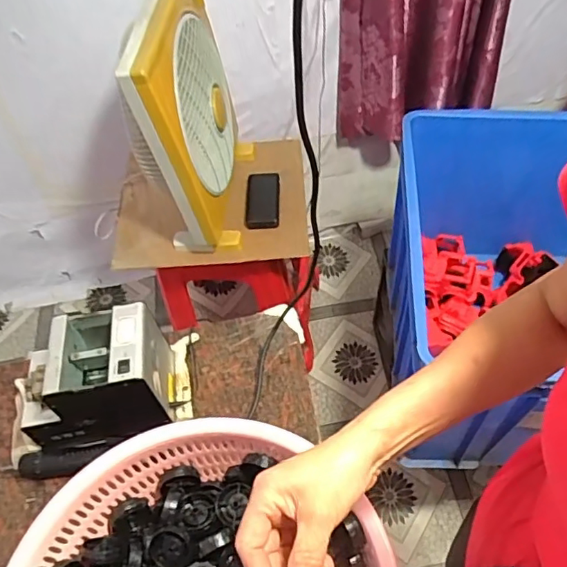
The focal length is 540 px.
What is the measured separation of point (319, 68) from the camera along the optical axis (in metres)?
1.457

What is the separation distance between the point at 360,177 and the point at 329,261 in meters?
0.294

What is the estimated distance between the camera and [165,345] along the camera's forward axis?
2.796ft

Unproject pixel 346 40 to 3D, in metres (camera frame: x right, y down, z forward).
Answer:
(0.165, -0.596, 1.397)

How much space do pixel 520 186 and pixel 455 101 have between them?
40.5 centimetres

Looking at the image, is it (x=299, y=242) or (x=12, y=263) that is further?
(x=12, y=263)

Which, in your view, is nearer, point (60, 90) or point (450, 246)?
point (450, 246)

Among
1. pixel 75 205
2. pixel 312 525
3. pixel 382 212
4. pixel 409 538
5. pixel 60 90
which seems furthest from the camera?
pixel 382 212

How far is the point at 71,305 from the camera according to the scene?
183.4 cm

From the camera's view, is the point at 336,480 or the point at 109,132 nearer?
the point at 336,480

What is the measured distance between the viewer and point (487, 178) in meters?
1.179

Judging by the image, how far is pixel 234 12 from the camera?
1.358 m

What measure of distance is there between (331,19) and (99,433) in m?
1.117

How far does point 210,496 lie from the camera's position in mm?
650

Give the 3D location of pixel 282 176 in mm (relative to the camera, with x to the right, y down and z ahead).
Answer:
(4, -252, 1344)

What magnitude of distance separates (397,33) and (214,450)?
1.090m

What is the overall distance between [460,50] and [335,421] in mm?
1024

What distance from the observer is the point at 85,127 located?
1.602 m

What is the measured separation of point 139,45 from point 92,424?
61.1 centimetres

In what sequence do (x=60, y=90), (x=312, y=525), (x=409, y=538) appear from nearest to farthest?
(x=312, y=525), (x=409, y=538), (x=60, y=90)

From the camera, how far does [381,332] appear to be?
1.519 metres

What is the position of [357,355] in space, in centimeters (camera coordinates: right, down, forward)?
(22.5, 21.9, 159.7)

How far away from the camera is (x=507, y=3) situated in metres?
1.353
